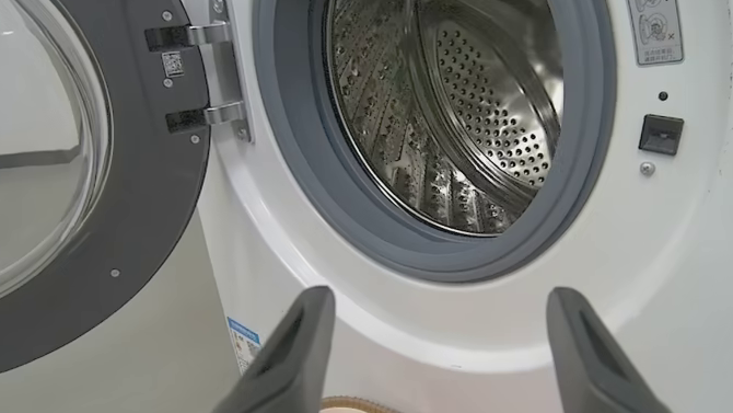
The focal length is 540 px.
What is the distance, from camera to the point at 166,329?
3.175 ft

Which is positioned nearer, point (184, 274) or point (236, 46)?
point (236, 46)

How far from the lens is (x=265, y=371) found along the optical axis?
0.087 meters

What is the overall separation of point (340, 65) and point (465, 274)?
381mm

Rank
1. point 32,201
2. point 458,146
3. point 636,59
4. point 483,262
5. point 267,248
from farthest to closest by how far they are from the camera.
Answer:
point 458,146
point 267,248
point 32,201
point 483,262
point 636,59

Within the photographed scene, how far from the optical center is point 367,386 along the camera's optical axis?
577 millimetres

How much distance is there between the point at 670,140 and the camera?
0.309 meters

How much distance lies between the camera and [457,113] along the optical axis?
0.845 m

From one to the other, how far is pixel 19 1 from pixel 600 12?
0.417 m

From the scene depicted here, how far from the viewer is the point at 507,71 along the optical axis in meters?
0.764

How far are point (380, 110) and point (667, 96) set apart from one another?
1.631 feet

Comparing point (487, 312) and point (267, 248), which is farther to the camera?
point (267, 248)

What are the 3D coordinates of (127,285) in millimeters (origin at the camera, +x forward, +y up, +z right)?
(556, -80, -239)

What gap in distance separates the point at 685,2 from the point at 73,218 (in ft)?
1.644

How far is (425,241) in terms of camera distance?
0.512 m

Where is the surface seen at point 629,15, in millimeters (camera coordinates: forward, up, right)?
(304, 109, 150)

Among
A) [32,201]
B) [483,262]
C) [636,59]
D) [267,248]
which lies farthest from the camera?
[267,248]

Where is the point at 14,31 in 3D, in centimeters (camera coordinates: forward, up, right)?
(43.9, 13.0, -26.4)

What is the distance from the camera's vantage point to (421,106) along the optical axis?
831 millimetres

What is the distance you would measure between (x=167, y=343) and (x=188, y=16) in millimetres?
594

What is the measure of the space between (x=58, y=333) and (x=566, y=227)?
1.558ft

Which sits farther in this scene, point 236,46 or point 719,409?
point 236,46

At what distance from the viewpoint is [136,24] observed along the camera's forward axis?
495mm
